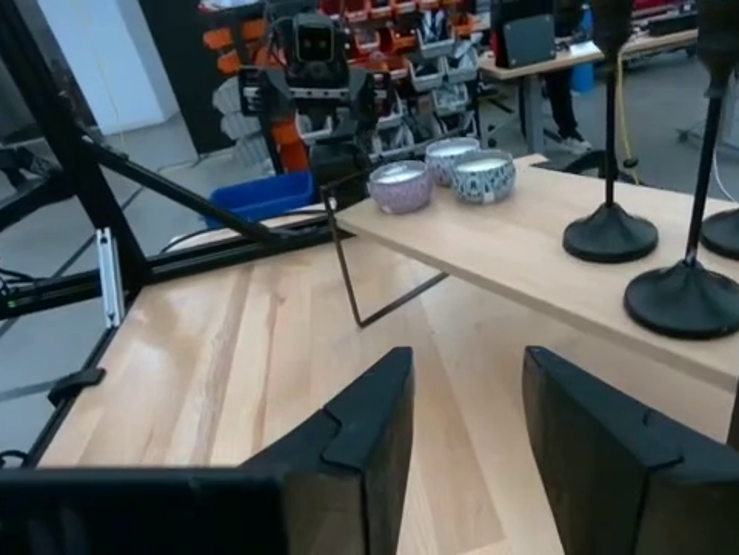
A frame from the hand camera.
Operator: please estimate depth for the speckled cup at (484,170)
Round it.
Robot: ~18 in
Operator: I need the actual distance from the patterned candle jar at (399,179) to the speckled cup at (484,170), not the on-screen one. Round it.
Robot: ~4 in
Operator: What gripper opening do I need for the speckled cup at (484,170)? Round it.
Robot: ~2 in
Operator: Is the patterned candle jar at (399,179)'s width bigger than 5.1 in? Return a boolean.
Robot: false
